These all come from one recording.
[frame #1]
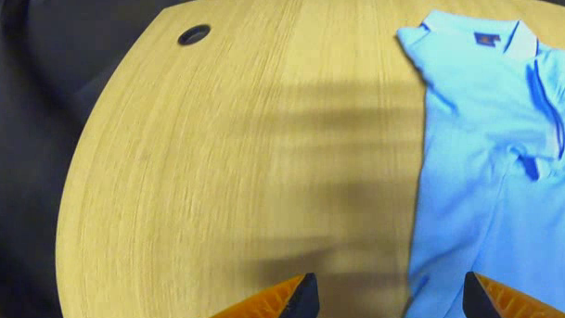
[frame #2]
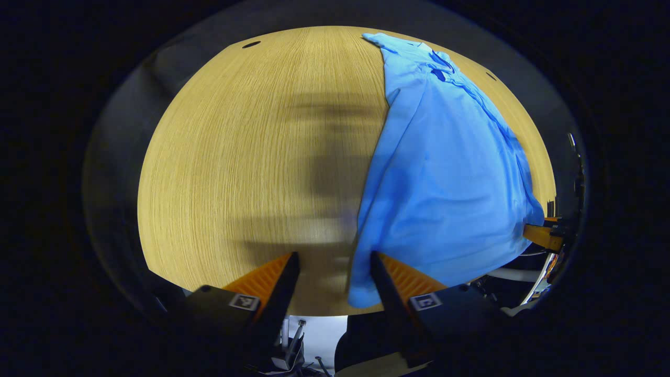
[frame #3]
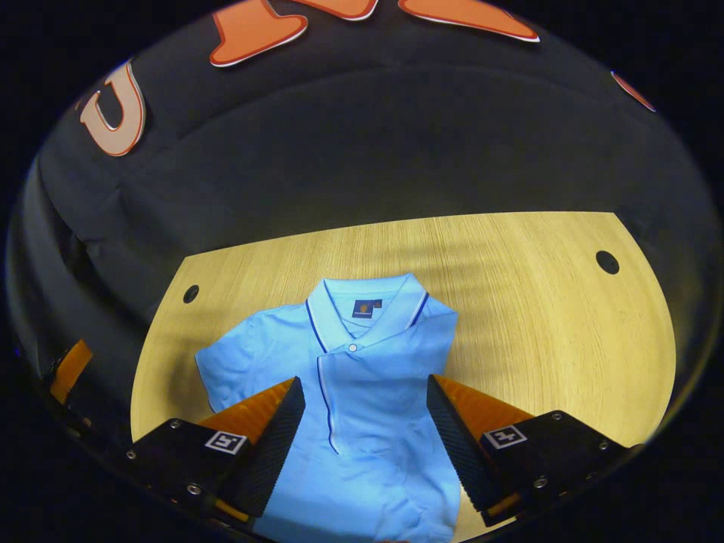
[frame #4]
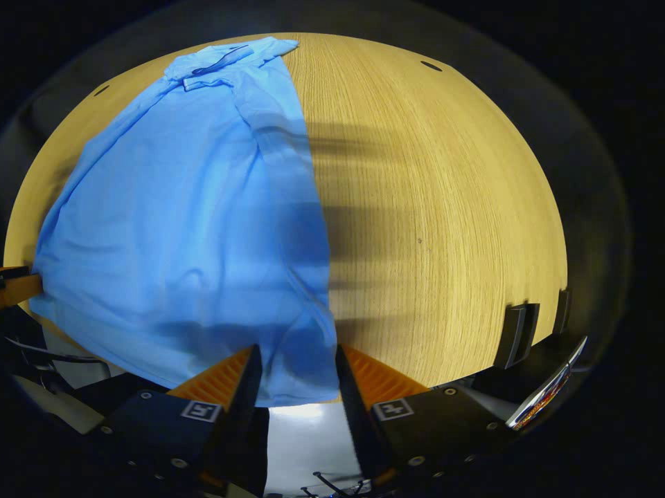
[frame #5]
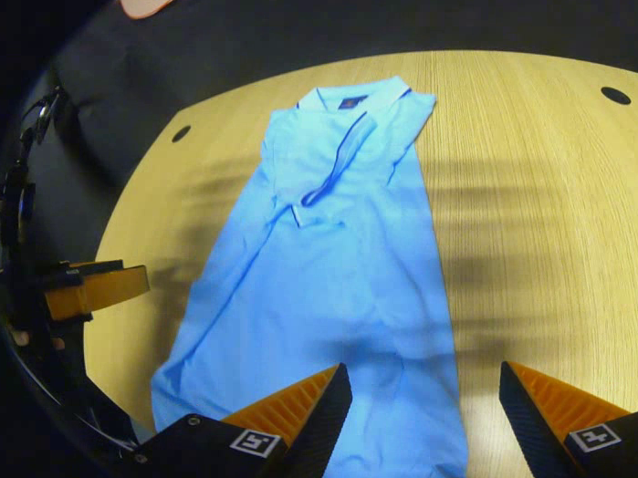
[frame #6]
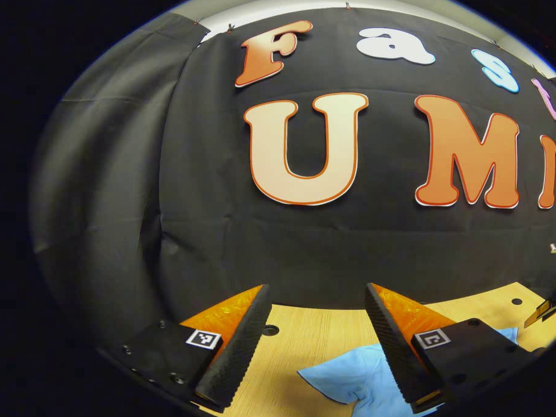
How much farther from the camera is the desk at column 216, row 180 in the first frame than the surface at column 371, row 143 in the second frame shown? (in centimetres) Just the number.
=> 12.3
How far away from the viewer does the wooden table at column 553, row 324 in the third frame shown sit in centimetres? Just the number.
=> 23.8
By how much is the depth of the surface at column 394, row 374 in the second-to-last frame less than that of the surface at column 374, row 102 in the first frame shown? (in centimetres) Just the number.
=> 9.9
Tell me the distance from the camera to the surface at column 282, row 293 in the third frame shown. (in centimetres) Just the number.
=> 39.3
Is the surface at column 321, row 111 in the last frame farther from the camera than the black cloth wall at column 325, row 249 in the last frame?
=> no
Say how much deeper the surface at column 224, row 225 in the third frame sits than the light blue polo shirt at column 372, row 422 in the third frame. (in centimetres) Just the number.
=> 21.2
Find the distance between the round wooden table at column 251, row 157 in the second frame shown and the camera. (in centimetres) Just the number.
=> 15.9
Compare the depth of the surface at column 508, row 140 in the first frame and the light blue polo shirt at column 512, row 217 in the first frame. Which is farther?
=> surface at column 508, row 140 in the first frame
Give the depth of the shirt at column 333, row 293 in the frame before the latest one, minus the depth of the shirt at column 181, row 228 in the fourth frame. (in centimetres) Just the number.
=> 11.2
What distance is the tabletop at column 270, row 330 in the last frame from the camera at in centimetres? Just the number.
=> 45.5
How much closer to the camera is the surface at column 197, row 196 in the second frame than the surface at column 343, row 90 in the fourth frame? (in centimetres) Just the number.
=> 4.4
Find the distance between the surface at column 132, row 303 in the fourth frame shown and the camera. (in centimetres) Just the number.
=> 10.9
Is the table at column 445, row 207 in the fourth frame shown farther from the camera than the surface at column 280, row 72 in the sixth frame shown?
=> no
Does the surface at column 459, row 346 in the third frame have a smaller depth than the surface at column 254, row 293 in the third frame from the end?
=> no
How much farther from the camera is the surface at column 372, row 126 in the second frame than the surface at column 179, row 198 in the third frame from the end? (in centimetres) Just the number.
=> 3.9
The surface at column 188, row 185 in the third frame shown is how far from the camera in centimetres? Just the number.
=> 31.1
